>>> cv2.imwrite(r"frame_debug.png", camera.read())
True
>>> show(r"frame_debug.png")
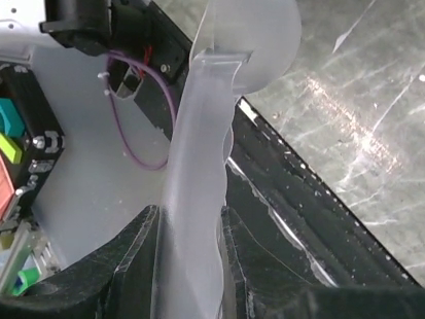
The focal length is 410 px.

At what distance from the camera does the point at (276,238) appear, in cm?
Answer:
approximately 45.3cm
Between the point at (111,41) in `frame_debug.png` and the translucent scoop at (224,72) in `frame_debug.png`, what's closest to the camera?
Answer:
the translucent scoop at (224,72) in `frame_debug.png`
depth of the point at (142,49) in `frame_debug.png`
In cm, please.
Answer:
approximately 56.9cm
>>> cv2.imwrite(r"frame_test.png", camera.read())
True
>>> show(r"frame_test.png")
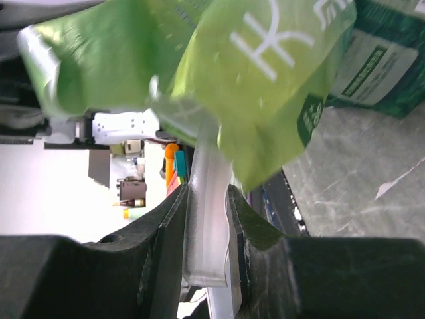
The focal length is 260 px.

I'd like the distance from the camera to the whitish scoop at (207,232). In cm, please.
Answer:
approximately 12.8cm
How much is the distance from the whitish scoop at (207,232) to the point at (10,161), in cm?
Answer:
approximately 368.6cm
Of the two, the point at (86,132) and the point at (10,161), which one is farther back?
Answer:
the point at (10,161)
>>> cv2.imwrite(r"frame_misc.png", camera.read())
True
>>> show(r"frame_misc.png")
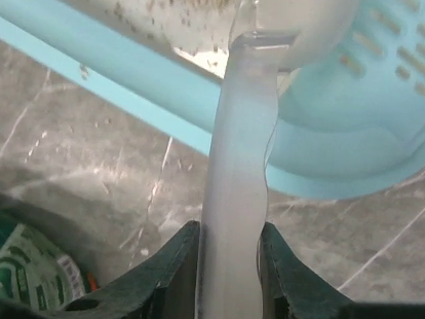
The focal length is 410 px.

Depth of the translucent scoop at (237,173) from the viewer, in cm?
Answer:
approximately 14.4cm
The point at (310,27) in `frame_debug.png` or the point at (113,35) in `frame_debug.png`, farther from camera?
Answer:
the point at (113,35) in `frame_debug.png`
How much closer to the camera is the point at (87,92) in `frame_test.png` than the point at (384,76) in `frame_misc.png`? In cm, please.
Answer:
4.7cm
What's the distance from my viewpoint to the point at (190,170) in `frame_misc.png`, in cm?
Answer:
approximately 32.9cm
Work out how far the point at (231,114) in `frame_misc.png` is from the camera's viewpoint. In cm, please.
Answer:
approximately 15.4cm
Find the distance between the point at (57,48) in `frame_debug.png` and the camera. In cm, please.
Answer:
approximately 73.6cm
